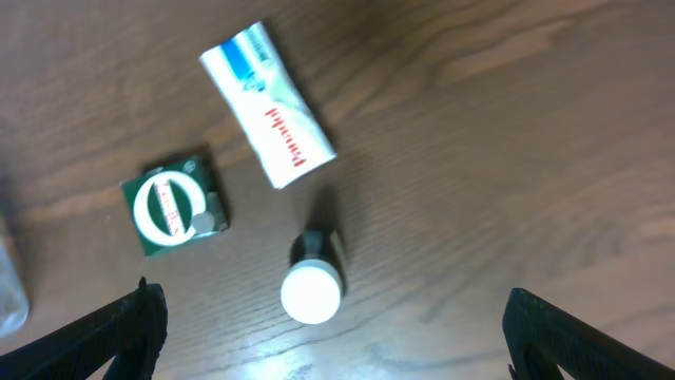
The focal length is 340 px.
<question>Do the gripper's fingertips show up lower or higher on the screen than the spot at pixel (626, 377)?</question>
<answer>Higher</answer>
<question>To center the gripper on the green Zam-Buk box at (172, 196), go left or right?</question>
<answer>Left</answer>
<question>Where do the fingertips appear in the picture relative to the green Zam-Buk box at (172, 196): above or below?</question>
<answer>Below</answer>
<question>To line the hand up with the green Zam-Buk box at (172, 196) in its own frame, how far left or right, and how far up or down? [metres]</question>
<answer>Left 0.125 metres; down 0.043 metres</answer>
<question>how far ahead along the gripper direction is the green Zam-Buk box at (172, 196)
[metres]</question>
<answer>About 0.162 metres</answer>
